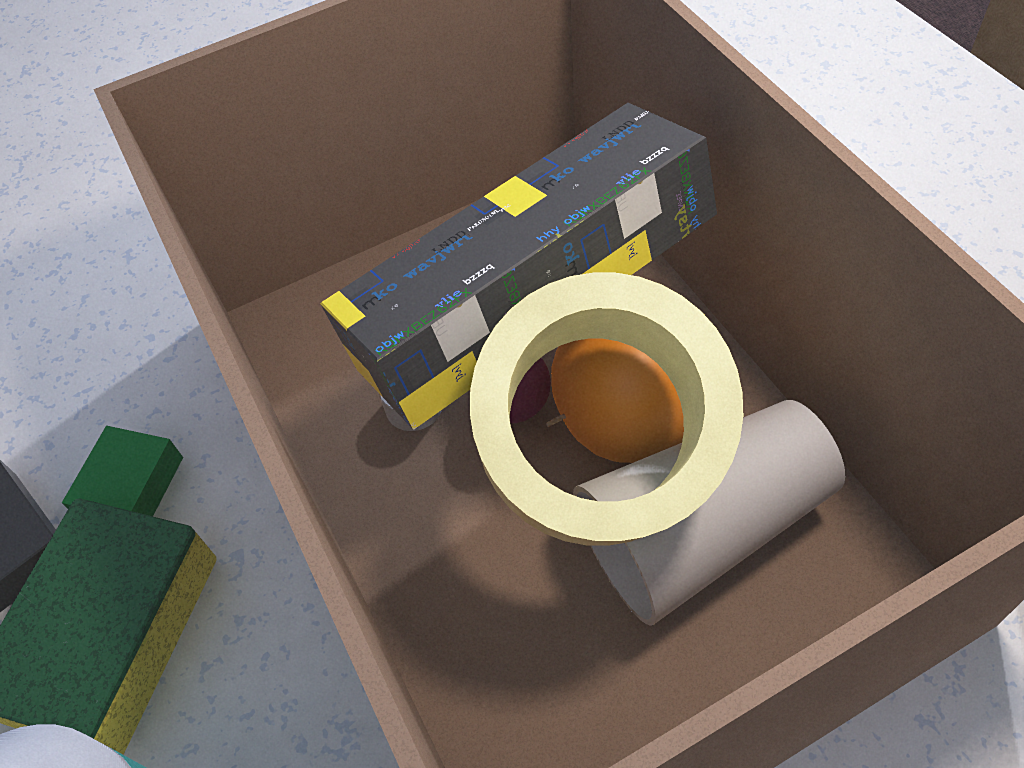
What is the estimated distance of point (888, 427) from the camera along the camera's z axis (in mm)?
438

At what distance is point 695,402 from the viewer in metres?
0.384

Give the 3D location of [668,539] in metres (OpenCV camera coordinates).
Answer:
(0.067, 0.067, 0.406)

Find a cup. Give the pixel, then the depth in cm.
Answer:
(732, 520), 41.6 cm

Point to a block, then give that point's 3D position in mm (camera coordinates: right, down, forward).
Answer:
(126, 471), at (-204, 46, 502)

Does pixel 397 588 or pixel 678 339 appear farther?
pixel 397 588

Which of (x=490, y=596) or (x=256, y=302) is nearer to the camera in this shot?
(x=490, y=596)

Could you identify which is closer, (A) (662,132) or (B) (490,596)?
(A) (662,132)

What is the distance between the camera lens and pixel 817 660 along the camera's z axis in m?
0.273

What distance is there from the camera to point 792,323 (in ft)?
1.556

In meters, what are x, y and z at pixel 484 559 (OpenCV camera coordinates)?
(-0.014, 0.088, 0.478)

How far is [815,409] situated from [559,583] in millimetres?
161

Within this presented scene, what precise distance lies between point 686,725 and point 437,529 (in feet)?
0.789

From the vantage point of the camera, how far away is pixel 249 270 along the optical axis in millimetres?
565

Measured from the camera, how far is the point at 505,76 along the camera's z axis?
55.2 centimetres

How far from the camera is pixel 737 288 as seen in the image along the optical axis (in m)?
0.510

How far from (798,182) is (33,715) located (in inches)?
16.08

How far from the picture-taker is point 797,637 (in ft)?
1.456

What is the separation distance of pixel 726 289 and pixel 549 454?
0.134 m
